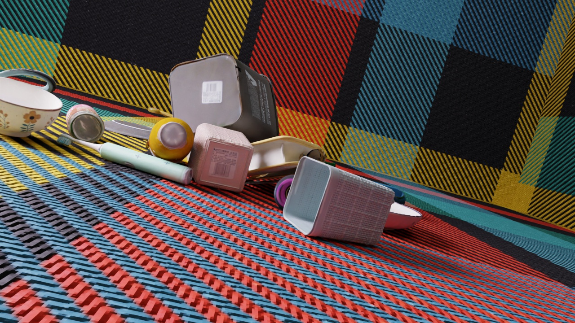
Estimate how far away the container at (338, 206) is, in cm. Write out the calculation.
Edge pixels: (289, 190), (384, 225)
True size ~ 13.5 cm
Apparent size = sqrt((384 - 289)**2 + (225 - 190)**2) = 101 px
Focal length ~ 410 px
Distance from the camera = focal length * true size / apparent size = 410 * 13.5 / 101 = 54.8 cm
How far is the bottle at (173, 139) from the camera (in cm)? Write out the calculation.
Edge pixels: (148, 139), (193, 139)
True size ~ 7.2 cm
Apparent size = 193 - 148 = 45 px
Distance from the camera = focal length * true size / apparent size = 410 * 7.2 / 45 = 65.6 cm
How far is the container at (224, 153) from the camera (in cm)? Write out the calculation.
Edge pixels: (190, 151), (249, 166)
True size ~ 9.9 cm
Apparent size = sqrt((249 - 190)**2 + (166 - 151)**2) = 61 px
Distance from the camera = focal length * true size / apparent size = 410 * 9.9 / 61 = 66.5 cm
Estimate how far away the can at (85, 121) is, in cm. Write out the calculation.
Edge pixels: (84, 104), (84, 141)
True size ~ 6.8 cm
Apparent size = 141 - 104 = 37 px
Distance from the camera = focal length * true size / apparent size = 410 * 6.8 / 37 = 75.4 cm
